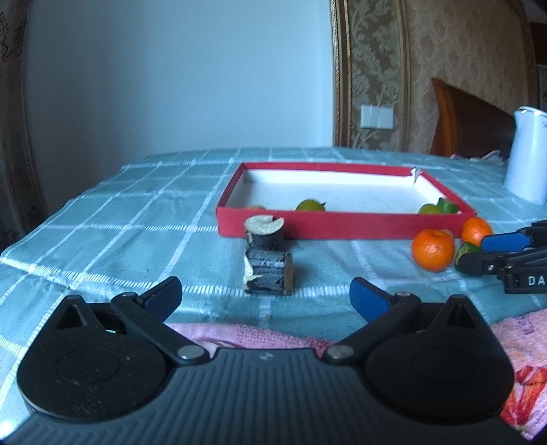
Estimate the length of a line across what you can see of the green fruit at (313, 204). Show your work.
Physical span: about 2.9 cm
Edge pixels: (298, 204), (324, 205)
Span in the image = sqrt((324 - 298)^2 + (205 - 204)^2) = 26 px
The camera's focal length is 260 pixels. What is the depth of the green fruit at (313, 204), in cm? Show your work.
Distance = focal length * physical span / span in the image = 260 * 2.9 / 26 = 29.0 cm
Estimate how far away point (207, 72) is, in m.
0.795
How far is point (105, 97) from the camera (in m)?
0.725
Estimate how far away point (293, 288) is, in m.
0.200
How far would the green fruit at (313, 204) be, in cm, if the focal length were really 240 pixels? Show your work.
Distance = focal length * physical span / span in the image = 240 * 2.9 / 26 = 26.8 cm
